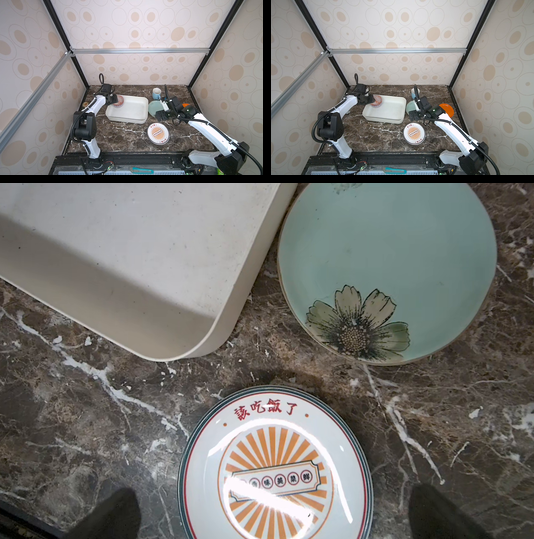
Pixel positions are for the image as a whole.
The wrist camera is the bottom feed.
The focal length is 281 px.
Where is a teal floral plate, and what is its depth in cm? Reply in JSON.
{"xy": [386, 253], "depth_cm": 28.1}
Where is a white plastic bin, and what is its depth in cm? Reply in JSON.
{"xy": [100, 223], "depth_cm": 32.9}
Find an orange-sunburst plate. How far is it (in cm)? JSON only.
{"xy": [275, 488], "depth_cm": 26.8}
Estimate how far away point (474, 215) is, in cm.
26.0
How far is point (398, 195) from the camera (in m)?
0.282
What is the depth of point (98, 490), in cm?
30.3
